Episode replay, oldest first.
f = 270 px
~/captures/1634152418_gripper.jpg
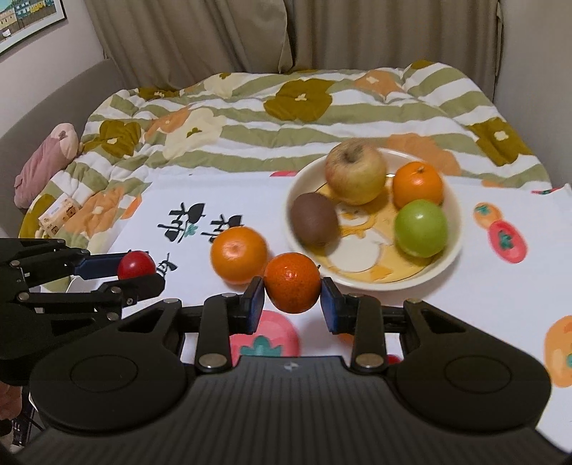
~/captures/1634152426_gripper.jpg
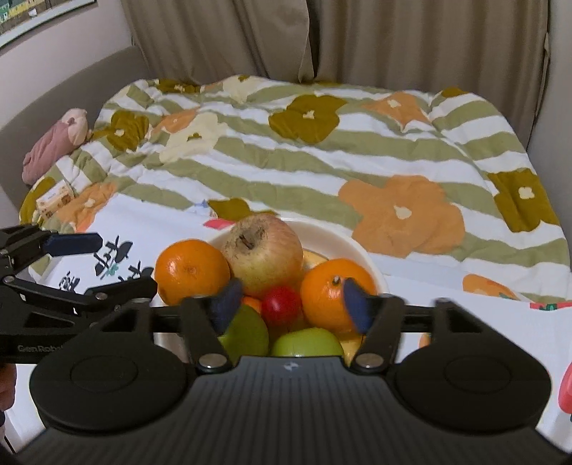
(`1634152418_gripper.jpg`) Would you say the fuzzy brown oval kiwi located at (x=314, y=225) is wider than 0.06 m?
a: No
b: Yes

a: No

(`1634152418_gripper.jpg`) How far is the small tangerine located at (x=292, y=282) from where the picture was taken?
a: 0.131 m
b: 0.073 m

a: 0.131 m

